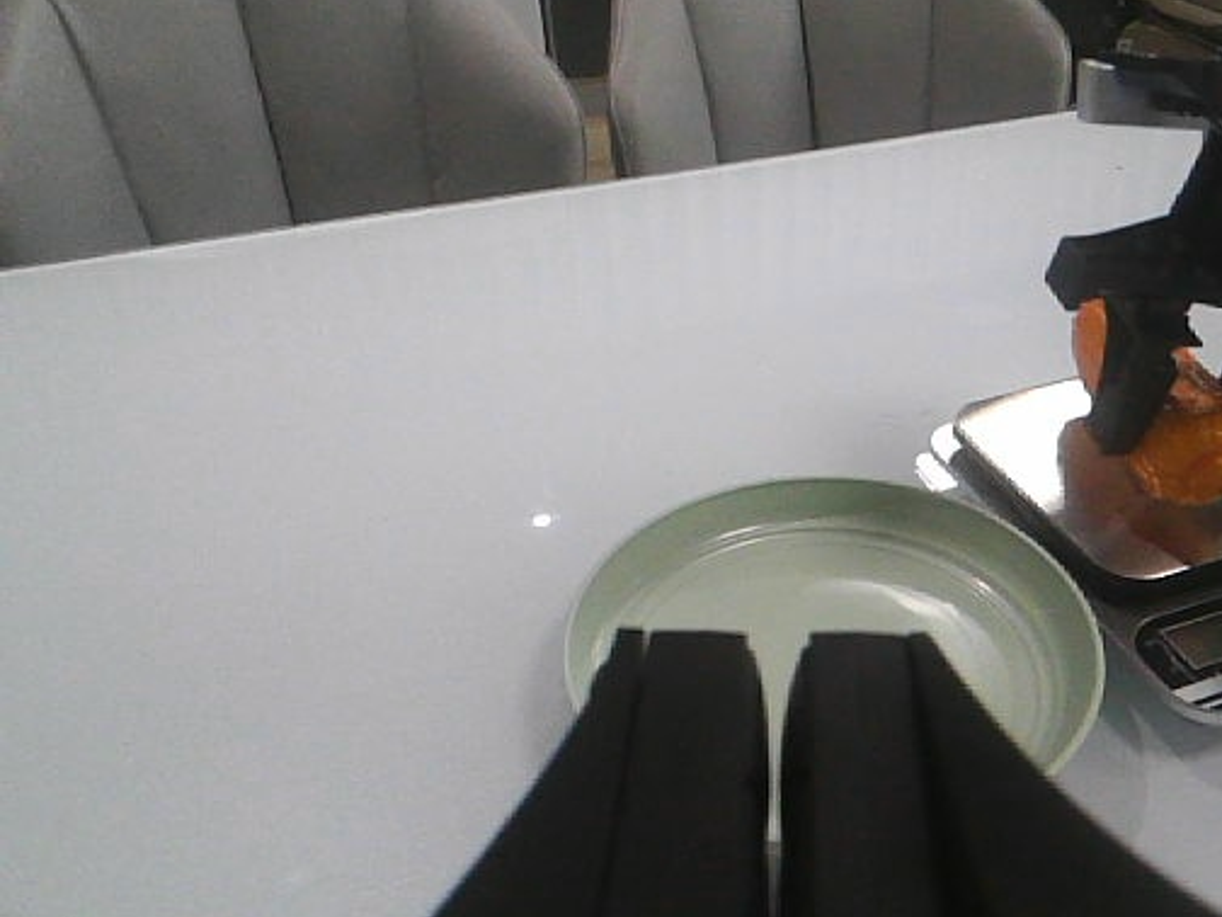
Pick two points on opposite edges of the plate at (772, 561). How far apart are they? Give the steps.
Real size ≈ 19.5 cm
Edge pixels: (583, 592), (1100, 638)
Size in the image = √((1100 - 583)² + (638 - 592)²) = 519 px
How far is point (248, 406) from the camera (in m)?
0.640
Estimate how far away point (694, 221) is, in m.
0.849
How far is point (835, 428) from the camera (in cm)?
61.4
